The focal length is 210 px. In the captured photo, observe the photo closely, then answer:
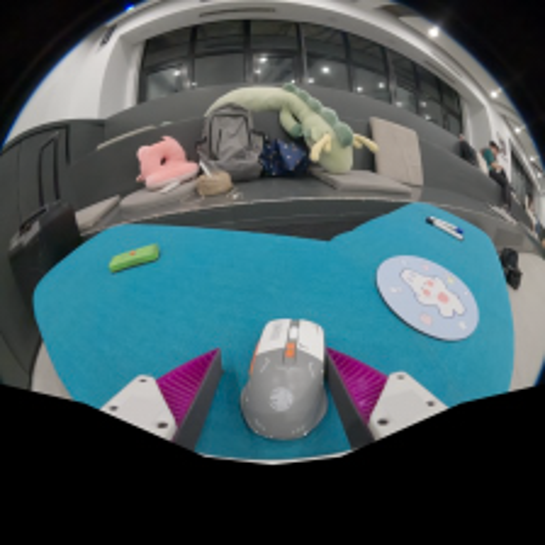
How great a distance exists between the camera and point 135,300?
0.896 ft

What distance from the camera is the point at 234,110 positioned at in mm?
849

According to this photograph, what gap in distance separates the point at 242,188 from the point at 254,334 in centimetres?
78.6

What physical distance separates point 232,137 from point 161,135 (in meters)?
0.451

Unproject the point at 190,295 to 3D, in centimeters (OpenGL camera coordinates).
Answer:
(-11.6, -3.4, -28.5)

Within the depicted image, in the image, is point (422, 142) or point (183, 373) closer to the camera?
point (183, 373)

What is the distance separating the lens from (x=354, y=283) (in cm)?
29.7

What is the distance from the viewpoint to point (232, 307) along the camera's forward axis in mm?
264

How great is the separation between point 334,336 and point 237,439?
0.479 ft

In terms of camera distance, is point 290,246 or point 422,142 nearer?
point 290,246

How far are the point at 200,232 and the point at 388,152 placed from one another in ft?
4.364

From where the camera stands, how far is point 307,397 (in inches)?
4.50

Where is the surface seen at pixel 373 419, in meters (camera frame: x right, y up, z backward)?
(0.042, -0.062, -0.065)

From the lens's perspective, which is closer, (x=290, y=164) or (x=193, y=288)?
(x=193, y=288)

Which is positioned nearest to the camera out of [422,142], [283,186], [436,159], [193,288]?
[193,288]

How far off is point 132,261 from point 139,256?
0.018m

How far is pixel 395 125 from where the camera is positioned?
1.024 metres

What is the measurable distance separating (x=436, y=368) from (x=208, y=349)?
0.253 meters

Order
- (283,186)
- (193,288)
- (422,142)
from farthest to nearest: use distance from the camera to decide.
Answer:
(422,142), (283,186), (193,288)

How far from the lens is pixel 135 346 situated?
0.667ft

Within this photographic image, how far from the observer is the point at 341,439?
0.405ft

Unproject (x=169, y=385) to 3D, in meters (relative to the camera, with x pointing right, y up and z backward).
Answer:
(-0.061, -0.067, -0.101)

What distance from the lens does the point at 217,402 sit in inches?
6.22
